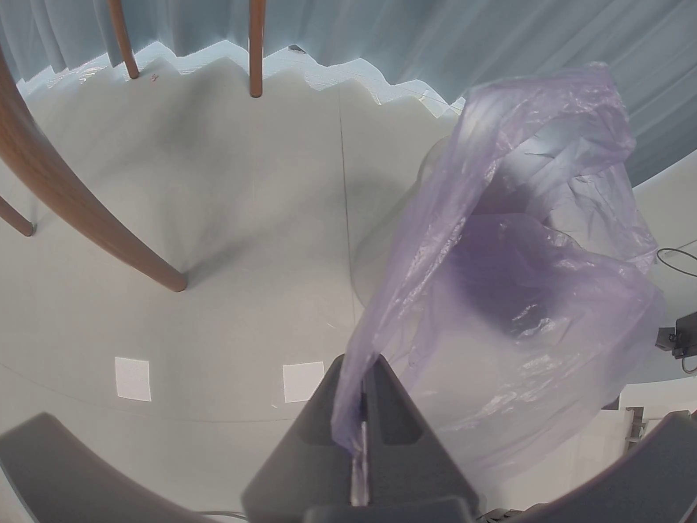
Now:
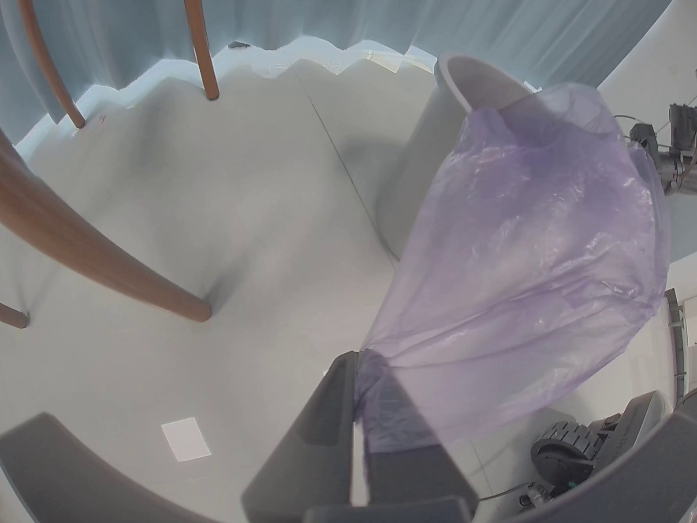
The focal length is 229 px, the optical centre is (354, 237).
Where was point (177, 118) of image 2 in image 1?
[219, 102]
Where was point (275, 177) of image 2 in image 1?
[281, 189]
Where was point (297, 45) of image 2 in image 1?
[350, 66]
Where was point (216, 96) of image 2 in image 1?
[258, 94]
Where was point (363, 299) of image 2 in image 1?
[315, 322]
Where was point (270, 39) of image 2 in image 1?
[324, 55]
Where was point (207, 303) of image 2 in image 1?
[185, 278]
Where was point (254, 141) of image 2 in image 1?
[276, 148]
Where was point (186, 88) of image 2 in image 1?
[238, 74]
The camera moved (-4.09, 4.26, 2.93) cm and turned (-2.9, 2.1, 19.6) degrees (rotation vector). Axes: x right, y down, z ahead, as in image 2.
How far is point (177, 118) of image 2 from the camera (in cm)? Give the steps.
Match in image 1: (219, 102)
Lens distortion: too large to triangulate
Depth ≈ 35.5 cm
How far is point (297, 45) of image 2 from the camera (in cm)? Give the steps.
Match in image 1: (350, 66)
Lens distortion: too large to triangulate
Depth ≈ 54.0 cm
